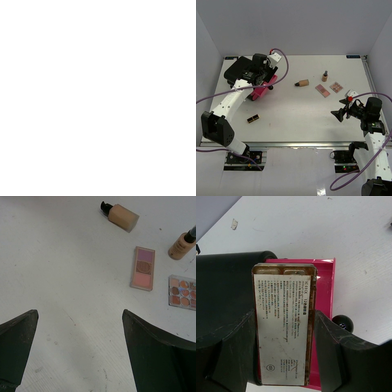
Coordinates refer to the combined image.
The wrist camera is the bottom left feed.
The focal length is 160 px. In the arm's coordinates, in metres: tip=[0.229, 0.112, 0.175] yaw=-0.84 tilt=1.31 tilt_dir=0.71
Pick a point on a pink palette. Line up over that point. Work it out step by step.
Pink palette: pixel (143, 268)
Spot straight below the gripper: (76, 340)
Gap right in the image: about 0.142 m
Gap up in the image: about 0.156 m
Image right, in the arm's axes = (cos(yaw), sin(yaw)) = (cos(-0.84), sin(-0.84)) = (0.667, -0.745)
Image up, in the arm's axes = (-sin(yaw), cos(yaw)) = (0.745, 0.667)
Move = gap right * image right + gap up * image up = 0.142 * (0.667, -0.745) + 0.156 * (0.745, 0.667) = (0.211, -0.002) m
Target = tip + move = (0.229, 0.112) + (0.211, -0.002) = (0.440, 0.110) m
Length of the move = sqrt(0.211^2 + (-0.002)^2) = 0.211 m
Already lined up (within 0.02 m)? 0.211 >= 0.02, so no
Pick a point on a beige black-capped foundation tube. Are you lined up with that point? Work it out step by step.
Beige black-capped foundation tube: pixel (121, 216)
Spot straight below the gripper: (76, 340)
Gap right in the image: about 0.098 m
Gap up in the image: about 0.285 m
Image right, in the arm's axes = (cos(yaw), sin(yaw)) = (cos(-0.84), sin(-0.84)) = (0.667, -0.745)
Image up, in the arm's axes = (-sin(yaw), cos(yaw)) = (0.745, 0.667)
Move = gap right * image right + gap up * image up = 0.098 * (0.667, -0.745) + 0.285 * (0.745, 0.667) = (0.278, 0.117) m
Target = tip + move = (0.229, 0.112) + (0.278, 0.117) = (0.507, 0.229) m
Length of the move = sqrt(0.278^2 + 0.117^2) = 0.302 m
Lined up (within 0.02 m)? 0.302 >= 0.02, so no
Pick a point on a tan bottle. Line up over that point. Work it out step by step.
Tan bottle: pixel (185, 243)
Spot straight below the gripper: (76, 340)
Gap right in the image: about 0.221 m
Gap up in the image: about 0.193 m
Image right, in the arm's axes = (cos(yaw), sin(yaw)) = (cos(-0.84), sin(-0.84)) = (0.667, -0.745)
Image up, in the arm's axes = (-sin(yaw), cos(yaw)) = (0.745, 0.667)
Move = gap right * image right + gap up * image up = 0.221 * (0.667, -0.745) + 0.193 * (0.745, 0.667) = (0.291, -0.036) m
Target = tip + move = (0.229, 0.112) + (0.291, -0.036) = (0.520, 0.076) m
Length of the move = sqrt(0.291^2 + (-0.036)^2) = 0.293 m
Already lined up (within 0.02 m)? 0.293 >= 0.02, so no
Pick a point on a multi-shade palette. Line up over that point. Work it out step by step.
Multi-shade palette: pixel (185, 292)
Spot straight below the gripper: (76, 340)
Gap right in the image: about 0.231 m
Gap up in the image: about 0.102 m
Image right, in the arm's axes = (cos(yaw), sin(yaw)) = (cos(-0.84), sin(-0.84)) = (0.667, -0.745)
Image up, in the arm's axes = (-sin(yaw), cos(yaw)) = (0.745, 0.667)
Move = gap right * image right + gap up * image up = 0.231 * (0.667, -0.745) + 0.102 * (0.745, 0.667) = (0.230, -0.104) m
Target = tip + move = (0.229, 0.112) + (0.230, -0.104) = (0.459, 0.008) m
Length of the move = sqrt(0.230^2 + (-0.104)^2) = 0.252 m
Already lined up (within 0.02 m)? 0.252 >= 0.02, so no
